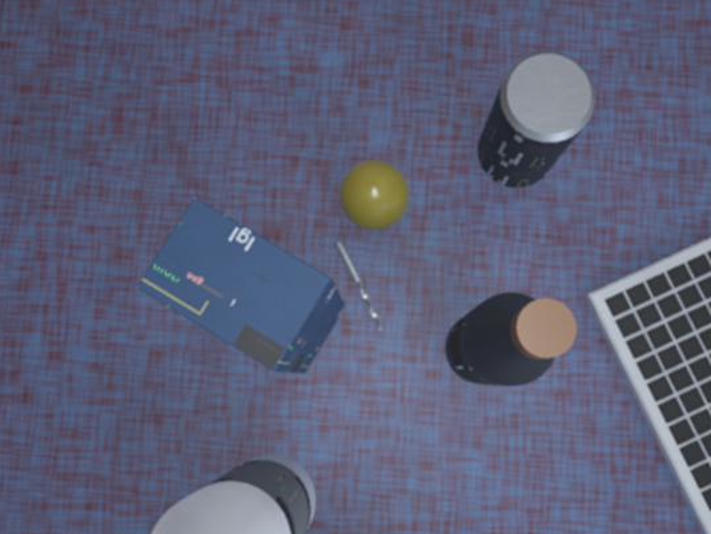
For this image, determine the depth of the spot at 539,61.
47.4 centimeters, roughly.
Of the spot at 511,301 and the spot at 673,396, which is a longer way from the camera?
The spot at 673,396.
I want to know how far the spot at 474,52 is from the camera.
Its depth is about 60.7 centimeters.
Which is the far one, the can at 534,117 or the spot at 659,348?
The spot at 659,348 is deeper.
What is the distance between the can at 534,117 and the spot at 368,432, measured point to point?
Just about 27.9 centimeters.
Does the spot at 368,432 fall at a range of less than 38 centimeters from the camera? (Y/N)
N.
